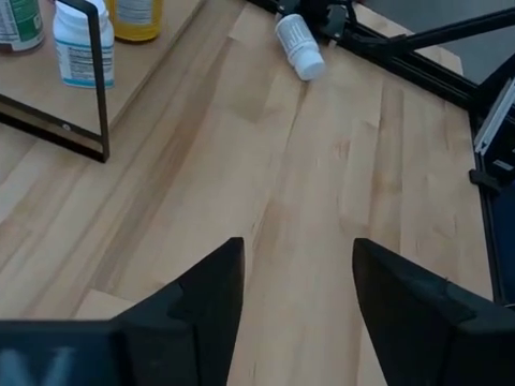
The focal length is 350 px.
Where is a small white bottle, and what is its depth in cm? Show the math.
Pixel: (294, 33)
Edges: (286, 54), (314, 40)
Span in pixels = sqrt((314 - 286)^2 + (54 - 40)^2) = 31 px
Real span ≈ 4.7 cm
Distance from the camera = focal length * real span / span in pixels = 350 * 4.7 / 31 = 53.1 cm
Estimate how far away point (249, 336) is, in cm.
33.8
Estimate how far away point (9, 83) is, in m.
0.330
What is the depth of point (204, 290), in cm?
7.1
